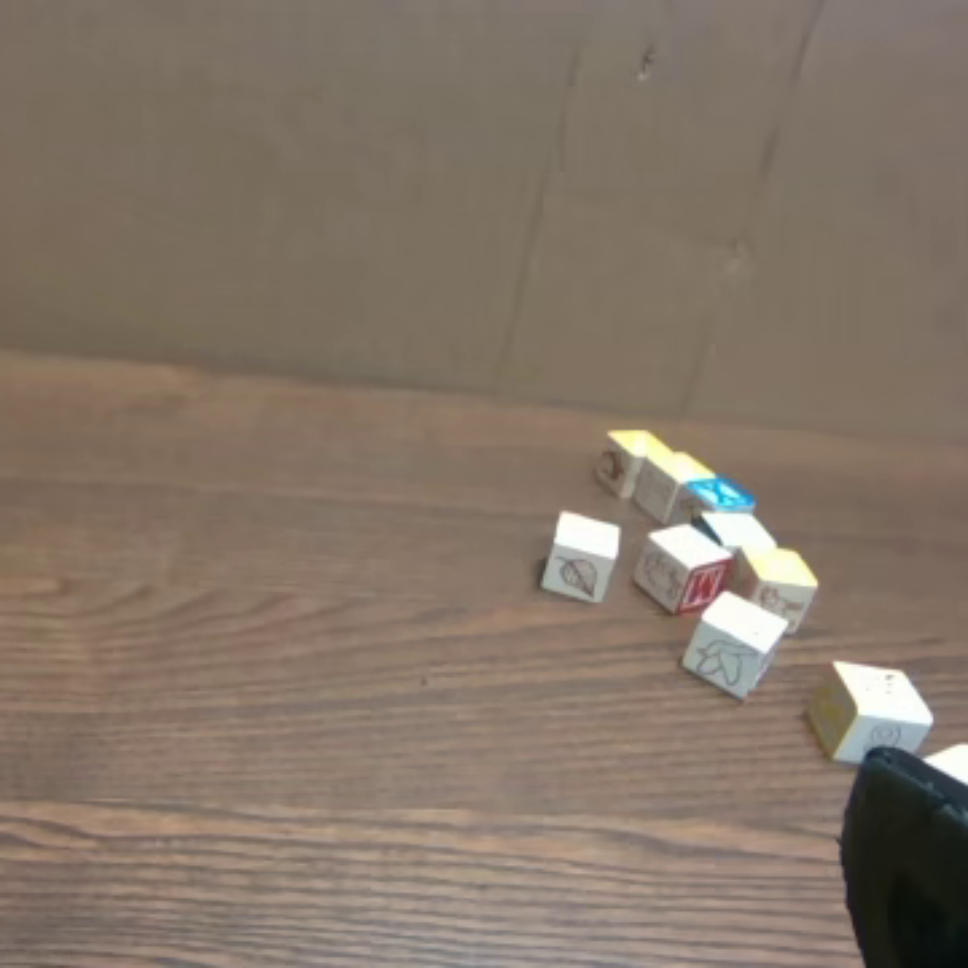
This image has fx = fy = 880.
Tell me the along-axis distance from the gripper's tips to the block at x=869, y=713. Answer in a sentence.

To be level with the block at x=869, y=713, the gripper must still advance 19.6 cm.

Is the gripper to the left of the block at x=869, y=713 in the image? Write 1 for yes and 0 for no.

1

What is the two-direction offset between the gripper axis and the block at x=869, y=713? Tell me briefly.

The gripper should go 19.5 cm right and 15.8 cm down.

